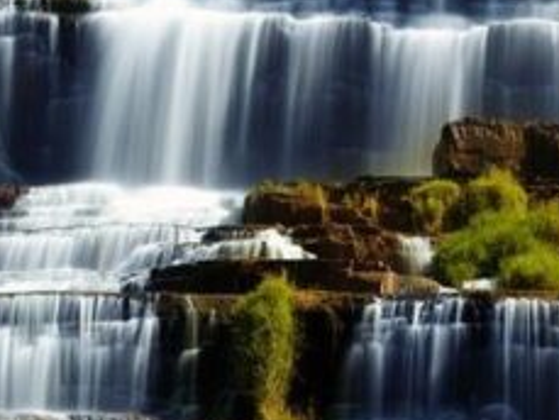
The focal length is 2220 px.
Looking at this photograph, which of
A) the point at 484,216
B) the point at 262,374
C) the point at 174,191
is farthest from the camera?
the point at 174,191

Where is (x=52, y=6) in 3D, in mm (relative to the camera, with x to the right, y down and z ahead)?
(-4065, -3656, 39792)

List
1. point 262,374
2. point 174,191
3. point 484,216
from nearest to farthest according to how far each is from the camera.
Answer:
1. point 262,374
2. point 484,216
3. point 174,191

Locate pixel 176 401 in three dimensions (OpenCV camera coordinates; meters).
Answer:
(-1.21, 2.28, 26.32)

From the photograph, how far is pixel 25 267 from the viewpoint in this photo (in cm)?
3113

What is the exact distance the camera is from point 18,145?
128 ft

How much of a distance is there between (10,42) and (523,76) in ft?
29.5

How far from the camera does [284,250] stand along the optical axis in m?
29.7

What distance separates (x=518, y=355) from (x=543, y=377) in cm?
38

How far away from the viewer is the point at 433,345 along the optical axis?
26.1 metres

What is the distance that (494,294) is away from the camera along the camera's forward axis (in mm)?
26739

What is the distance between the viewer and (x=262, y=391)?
2563 cm

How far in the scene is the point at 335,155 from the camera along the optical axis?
3798cm

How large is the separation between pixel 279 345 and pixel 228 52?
13.4 m

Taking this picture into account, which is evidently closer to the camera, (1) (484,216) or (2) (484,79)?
(1) (484,216)

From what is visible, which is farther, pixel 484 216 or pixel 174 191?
pixel 174 191

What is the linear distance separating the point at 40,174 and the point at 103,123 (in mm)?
1437

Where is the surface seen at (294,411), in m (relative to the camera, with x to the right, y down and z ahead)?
(0.17, 2.36, 26.01)

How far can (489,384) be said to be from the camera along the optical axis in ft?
85.1

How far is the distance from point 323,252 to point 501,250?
94.4 inches

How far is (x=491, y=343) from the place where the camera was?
26.1 metres

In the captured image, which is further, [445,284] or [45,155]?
[45,155]

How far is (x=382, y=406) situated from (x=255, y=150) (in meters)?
12.2
